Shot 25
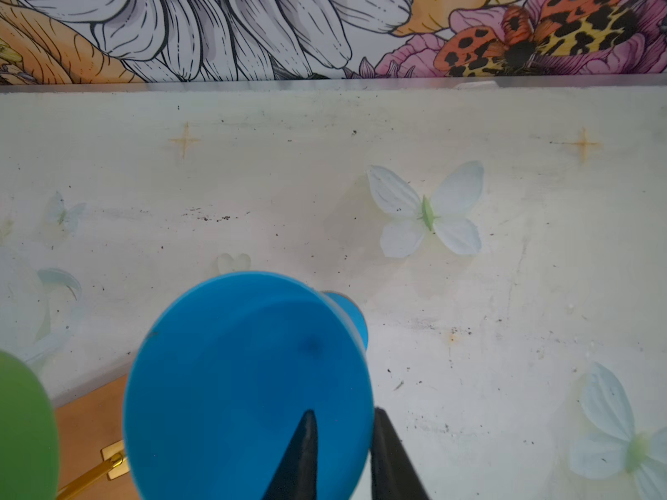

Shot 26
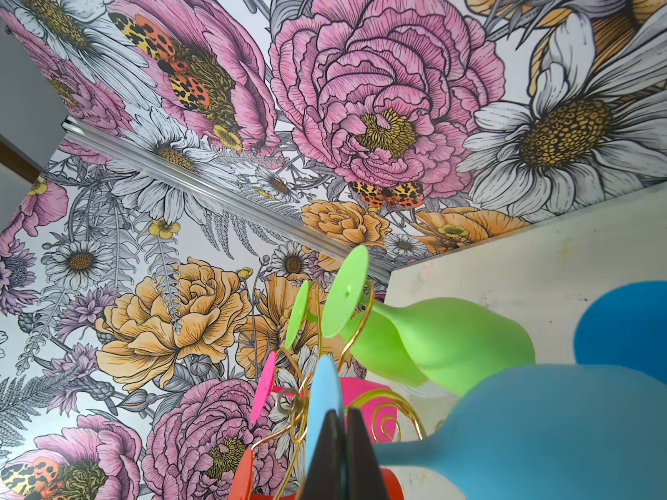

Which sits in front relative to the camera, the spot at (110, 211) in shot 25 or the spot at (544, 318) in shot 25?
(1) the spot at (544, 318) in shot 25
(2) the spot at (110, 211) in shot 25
1
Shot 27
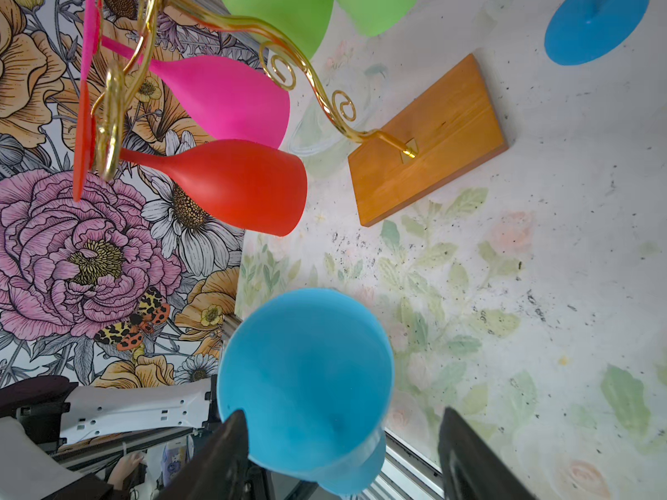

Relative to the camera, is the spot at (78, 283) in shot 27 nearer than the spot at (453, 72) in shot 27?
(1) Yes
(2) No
2
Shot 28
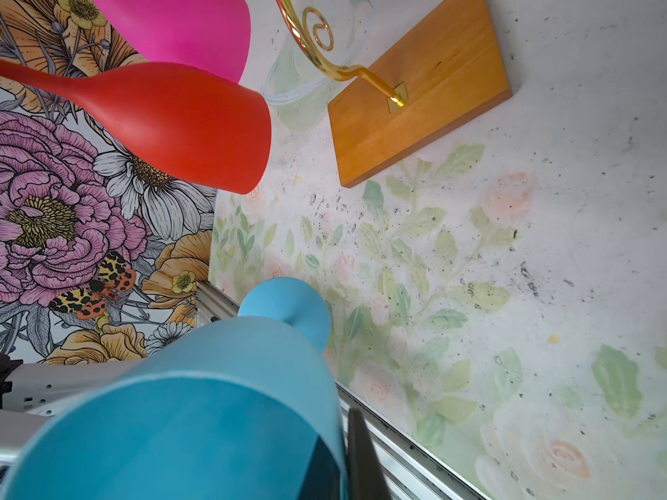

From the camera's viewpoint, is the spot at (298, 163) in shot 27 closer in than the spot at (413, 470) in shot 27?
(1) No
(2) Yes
2
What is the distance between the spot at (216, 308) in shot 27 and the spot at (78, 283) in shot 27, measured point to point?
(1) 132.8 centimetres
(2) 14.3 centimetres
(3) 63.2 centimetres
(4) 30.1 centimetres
4
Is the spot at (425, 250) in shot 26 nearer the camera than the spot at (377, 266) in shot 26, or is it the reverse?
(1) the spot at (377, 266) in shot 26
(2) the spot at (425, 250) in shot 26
2
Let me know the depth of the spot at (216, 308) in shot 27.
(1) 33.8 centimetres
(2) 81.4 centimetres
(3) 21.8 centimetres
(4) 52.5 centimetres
2
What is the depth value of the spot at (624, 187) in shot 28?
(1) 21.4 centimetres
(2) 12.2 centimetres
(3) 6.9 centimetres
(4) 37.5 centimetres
1
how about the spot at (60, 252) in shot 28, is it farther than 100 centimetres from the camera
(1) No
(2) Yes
1
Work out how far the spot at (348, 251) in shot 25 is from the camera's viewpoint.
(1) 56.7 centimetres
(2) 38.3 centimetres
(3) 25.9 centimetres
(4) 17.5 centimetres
3
